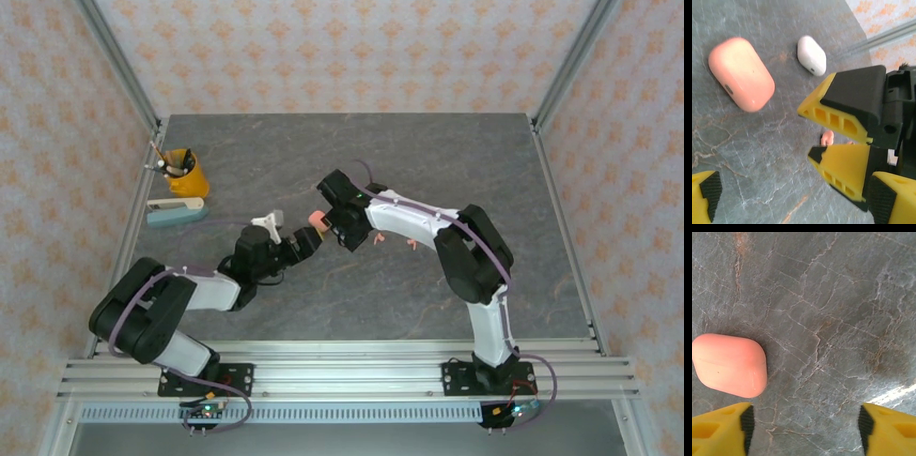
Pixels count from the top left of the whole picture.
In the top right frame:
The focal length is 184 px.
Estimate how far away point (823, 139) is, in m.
0.257
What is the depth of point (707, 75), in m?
0.140
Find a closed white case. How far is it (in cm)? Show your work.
Position in the image: (812, 55)
Opposite edges: (798, 41), (825, 71)
Size in the image = √((825 − 798)² + (71 − 41)²) = 40 px
True size ≈ 5.9 cm
Distance = focal length × true size / size in the image = 184 × 5.9 / 40 = 27.1 cm
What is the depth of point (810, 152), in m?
0.187
